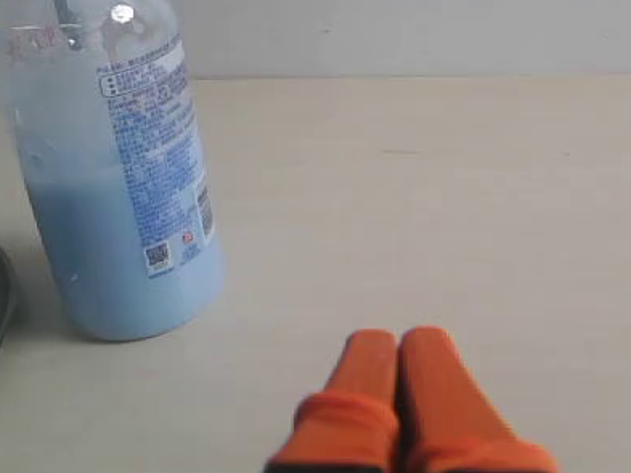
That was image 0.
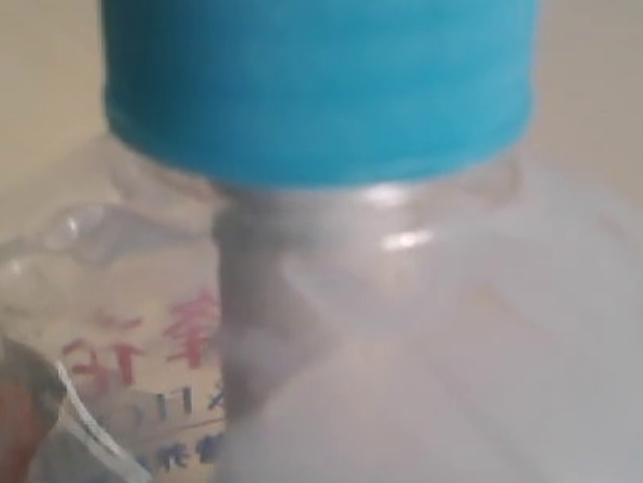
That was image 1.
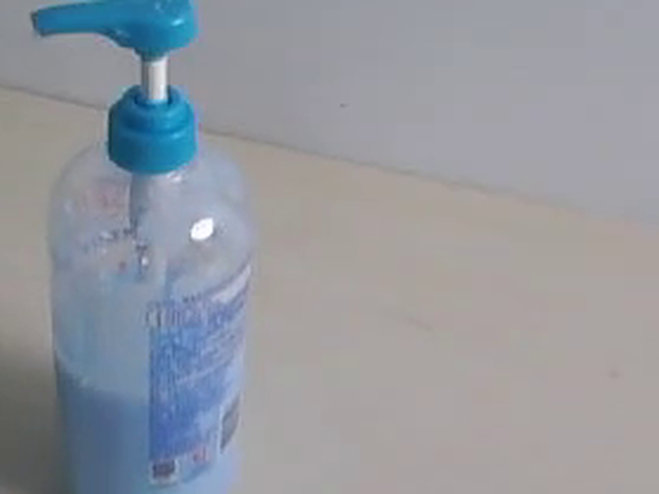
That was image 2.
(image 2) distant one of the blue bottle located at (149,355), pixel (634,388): Pixel (634,388)
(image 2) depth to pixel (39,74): 81 cm
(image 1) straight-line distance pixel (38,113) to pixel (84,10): 14 cm
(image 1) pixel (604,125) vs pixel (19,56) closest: Pixel (604,125)
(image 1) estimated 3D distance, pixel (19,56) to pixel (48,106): 5 cm
